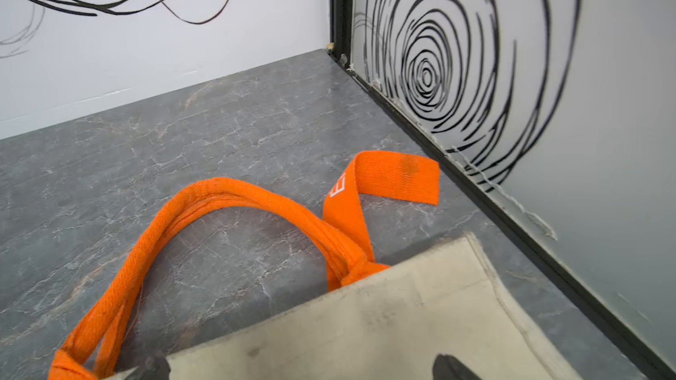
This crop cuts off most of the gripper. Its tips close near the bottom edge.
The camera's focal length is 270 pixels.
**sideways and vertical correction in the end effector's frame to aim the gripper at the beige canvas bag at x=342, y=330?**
right 2.3 centimeters / down 4.2 centimeters

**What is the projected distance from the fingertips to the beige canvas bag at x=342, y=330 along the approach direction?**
5.4 centimeters

